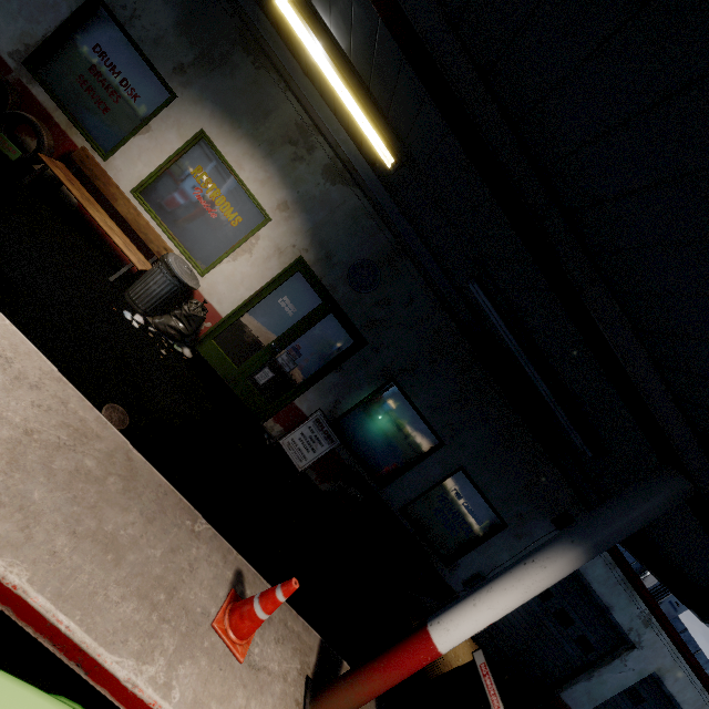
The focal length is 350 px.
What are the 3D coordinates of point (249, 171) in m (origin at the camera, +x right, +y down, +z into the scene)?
(-1.72, -3.02, 5.84)

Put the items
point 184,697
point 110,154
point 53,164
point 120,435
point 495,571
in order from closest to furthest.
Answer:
point 184,697
point 120,435
point 53,164
point 110,154
point 495,571

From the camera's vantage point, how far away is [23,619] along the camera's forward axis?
7.12ft

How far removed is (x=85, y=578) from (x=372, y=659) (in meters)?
2.52

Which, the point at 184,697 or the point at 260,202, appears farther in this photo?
the point at 260,202

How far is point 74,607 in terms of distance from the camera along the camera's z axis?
2.29 m

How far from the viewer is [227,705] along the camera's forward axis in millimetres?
2705

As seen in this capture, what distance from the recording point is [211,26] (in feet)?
17.8

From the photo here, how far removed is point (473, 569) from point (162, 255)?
27.8 ft

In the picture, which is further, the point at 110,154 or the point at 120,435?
the point at 110,154

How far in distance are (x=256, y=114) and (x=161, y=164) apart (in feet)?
5.72

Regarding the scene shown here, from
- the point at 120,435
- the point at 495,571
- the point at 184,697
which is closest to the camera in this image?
the point at 184,697

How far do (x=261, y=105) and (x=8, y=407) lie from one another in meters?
5.39

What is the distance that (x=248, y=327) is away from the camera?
644 cm

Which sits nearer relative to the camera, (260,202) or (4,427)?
(4,427)

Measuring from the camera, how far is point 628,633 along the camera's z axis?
358 inches

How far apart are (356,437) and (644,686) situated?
11.2 meters

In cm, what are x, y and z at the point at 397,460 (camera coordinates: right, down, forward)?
(84, 209, 700)

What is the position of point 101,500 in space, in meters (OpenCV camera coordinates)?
(-2.07, 1.19, 2.90)

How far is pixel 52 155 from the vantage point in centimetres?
549

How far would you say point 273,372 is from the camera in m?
6.62

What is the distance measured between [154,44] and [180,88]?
67 centimetres

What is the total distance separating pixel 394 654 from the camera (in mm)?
3180
